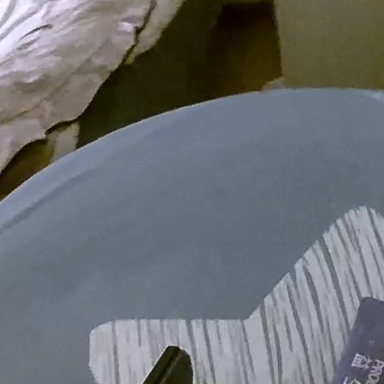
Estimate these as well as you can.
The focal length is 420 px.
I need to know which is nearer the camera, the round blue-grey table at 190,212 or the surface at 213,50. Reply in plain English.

The nearer one is the round blue-grey table at 190,212.

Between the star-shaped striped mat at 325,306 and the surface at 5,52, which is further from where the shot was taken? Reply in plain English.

The surface at 5,52 is deeper.

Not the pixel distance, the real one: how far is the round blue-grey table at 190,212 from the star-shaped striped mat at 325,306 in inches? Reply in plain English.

About 3.5 in.

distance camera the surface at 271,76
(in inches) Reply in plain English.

Around 51.0 in.

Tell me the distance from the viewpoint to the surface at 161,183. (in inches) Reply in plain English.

The depth is 9.4 in.

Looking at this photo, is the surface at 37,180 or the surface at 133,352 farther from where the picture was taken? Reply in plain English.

The surface at 37,180 is deeper.

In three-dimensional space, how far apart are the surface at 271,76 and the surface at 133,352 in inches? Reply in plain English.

Best guess: 48.7 in.

